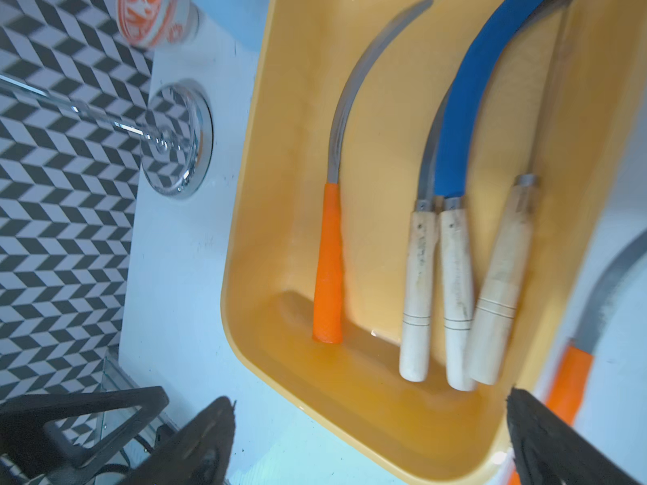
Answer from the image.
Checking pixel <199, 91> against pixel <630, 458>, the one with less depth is pixel <630, 458>.
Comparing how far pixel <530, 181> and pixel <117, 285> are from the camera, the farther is pixel <117, 285>.
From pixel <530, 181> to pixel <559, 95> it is six centimetres.
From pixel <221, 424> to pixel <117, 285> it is fifty-eight centimetres.
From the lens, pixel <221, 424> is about nine centimetres away.
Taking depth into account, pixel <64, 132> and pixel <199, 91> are twenty-three centimetres apart.
